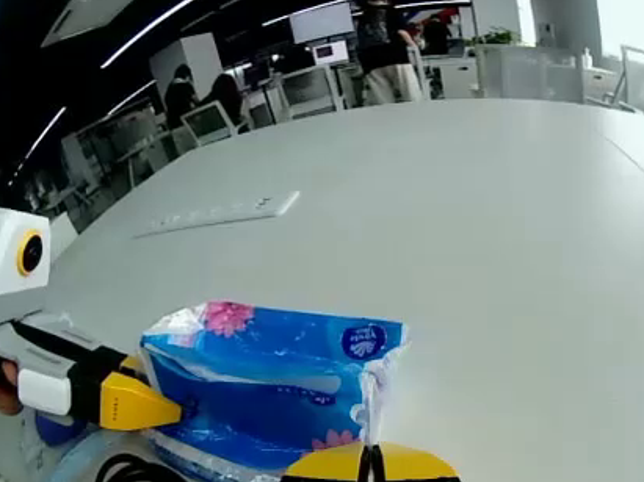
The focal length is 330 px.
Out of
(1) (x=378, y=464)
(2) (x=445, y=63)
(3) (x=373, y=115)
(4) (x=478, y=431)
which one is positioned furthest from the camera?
(2) (x=445, y=63)

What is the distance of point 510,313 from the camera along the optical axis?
0.16m

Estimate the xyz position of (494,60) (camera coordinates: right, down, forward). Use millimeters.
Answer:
(908, -1077, 1486)

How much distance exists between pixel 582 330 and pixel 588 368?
2.6cm

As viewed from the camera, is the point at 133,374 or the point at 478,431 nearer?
the point at 478,431

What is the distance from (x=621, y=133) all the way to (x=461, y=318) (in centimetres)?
55.6

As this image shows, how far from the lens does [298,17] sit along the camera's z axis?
279.7cm

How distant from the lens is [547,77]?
1.27m

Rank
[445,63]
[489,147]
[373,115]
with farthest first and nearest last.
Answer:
[445,63]
[373,115]
[489,147]

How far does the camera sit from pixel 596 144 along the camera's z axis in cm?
35.3

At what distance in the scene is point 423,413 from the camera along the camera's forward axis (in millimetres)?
131

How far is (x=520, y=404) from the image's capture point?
4.63 inches

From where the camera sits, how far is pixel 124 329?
268 millimetres

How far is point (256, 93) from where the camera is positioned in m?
3.46

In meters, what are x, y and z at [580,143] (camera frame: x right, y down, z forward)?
(0.368, -0.167, 0.365)

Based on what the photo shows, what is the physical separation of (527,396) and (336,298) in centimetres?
13.5

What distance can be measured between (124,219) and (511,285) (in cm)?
71.1

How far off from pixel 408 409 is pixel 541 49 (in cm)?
191.4

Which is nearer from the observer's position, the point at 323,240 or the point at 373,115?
the point at 323,240

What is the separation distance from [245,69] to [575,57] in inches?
126.03

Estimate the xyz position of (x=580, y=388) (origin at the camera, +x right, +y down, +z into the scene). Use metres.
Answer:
(0.123, 0.066, 0.110)

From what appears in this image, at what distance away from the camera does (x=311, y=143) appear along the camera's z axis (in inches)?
24.07

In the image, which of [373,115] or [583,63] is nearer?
[373,115]
